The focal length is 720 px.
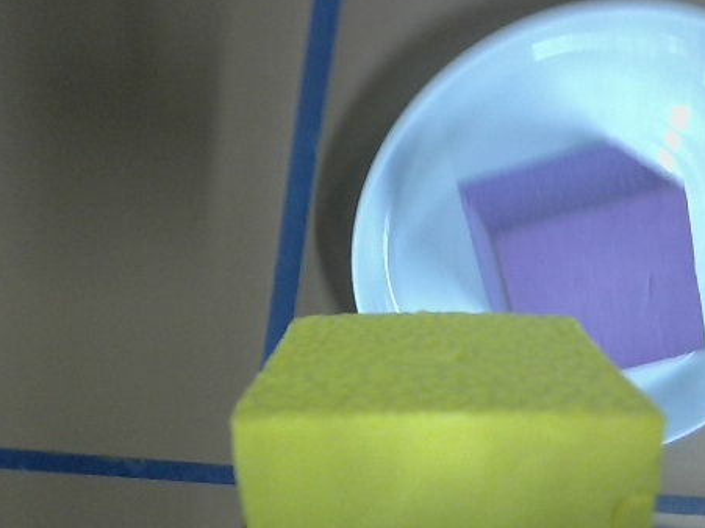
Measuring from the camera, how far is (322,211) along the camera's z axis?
11.15 inches

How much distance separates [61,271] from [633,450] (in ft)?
0.795

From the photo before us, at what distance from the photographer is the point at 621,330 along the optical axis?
0.245 metres

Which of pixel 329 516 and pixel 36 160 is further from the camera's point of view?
pixel 36 160

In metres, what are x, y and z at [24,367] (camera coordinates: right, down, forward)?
(-0.133, 0.042, 0.301)

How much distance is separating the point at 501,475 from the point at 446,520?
0.034 ft

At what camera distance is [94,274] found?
28.8 centimetres

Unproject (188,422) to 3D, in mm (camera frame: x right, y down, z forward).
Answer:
(-70, 67, 314)

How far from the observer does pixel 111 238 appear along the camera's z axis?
0.283m

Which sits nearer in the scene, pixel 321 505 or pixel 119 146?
pixel 321 505

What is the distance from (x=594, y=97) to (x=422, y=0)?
7.5cm

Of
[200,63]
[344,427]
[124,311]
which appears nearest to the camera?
[344,427]

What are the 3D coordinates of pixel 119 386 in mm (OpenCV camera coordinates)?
(-96, 51, 306)

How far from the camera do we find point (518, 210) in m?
0.249

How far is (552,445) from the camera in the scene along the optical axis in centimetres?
9.9

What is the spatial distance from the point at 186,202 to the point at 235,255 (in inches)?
1.11

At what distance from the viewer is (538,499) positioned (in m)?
0.101

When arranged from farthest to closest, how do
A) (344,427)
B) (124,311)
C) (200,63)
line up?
1. (124,311)
2. (200,63)
3. (344,427)

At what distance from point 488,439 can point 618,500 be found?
0.021 metres

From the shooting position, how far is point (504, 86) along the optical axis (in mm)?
263

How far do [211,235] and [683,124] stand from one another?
0.189 m

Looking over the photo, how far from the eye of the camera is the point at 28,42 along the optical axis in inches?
10.03

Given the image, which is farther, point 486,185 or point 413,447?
point 486,185
